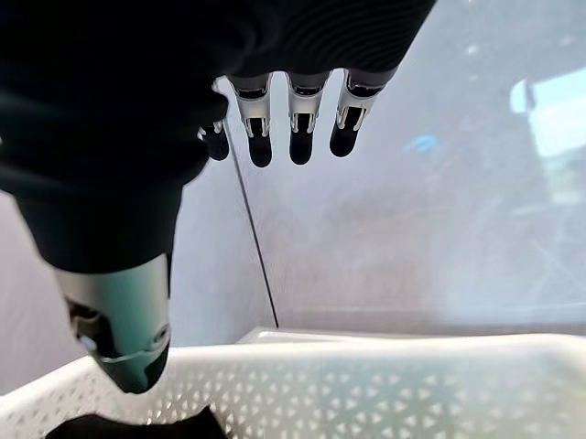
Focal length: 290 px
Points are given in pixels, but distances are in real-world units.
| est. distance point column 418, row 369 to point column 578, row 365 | 7.4cm |
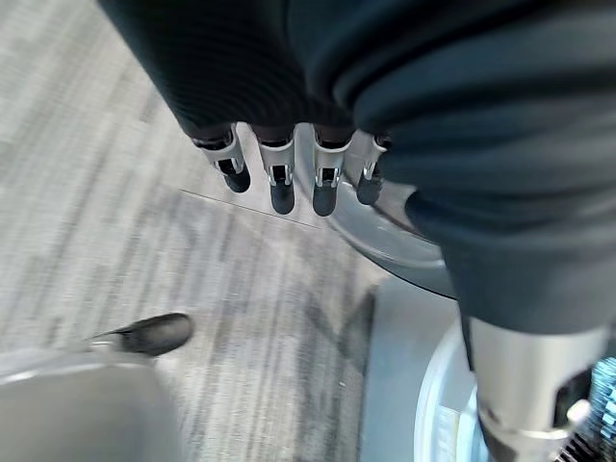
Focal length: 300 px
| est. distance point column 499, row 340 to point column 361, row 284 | 53.4cm |
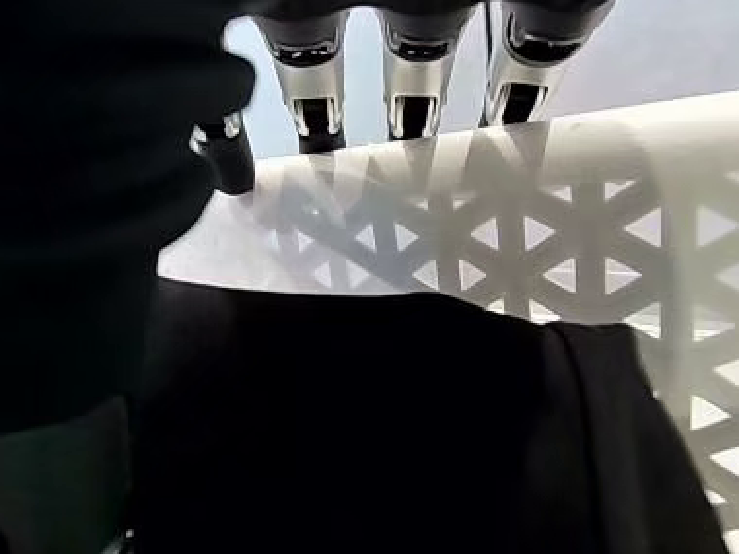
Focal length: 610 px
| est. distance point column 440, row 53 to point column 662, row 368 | 7.1cm |
